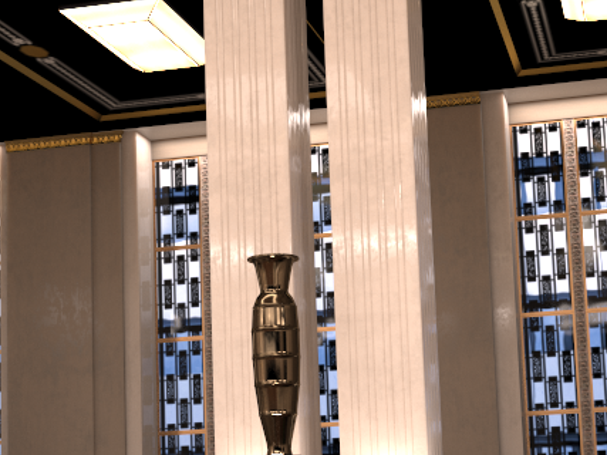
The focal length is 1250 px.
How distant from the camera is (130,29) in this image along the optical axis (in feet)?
46.9

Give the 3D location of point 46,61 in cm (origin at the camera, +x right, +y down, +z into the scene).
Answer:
(-314, -201, 1590)

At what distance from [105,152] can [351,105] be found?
872 centimetres

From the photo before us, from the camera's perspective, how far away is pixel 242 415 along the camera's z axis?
394 inches

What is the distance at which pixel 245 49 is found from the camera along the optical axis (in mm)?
10600

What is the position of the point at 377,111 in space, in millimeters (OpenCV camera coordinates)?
(601, -926, 10174)

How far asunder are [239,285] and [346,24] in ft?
7.53

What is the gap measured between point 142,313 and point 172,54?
14.2 ft

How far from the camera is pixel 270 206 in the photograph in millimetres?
10284

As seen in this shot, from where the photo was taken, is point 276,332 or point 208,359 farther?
point 208,359

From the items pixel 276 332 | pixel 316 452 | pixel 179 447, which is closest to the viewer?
pixel 276 332

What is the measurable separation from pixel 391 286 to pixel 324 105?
781 centimetres

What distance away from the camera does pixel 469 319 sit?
16387mm

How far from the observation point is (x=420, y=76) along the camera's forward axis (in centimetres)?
1062

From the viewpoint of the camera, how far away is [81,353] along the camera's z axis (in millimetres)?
17831

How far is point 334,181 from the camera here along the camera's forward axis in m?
10.2

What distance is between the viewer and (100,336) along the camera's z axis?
17.8 m

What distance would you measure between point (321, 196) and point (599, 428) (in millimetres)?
5082

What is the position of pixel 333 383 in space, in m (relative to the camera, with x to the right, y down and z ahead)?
(0.42, 2.18, 17.42)

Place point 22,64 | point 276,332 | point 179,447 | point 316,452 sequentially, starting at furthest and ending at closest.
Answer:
1. point 179,447
2. point 22,64
3. point 316,452
4. point 276,332

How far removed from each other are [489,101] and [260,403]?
9318 mm

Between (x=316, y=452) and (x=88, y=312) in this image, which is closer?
(x=316, y=452)

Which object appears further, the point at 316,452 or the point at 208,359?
the point at 208,359
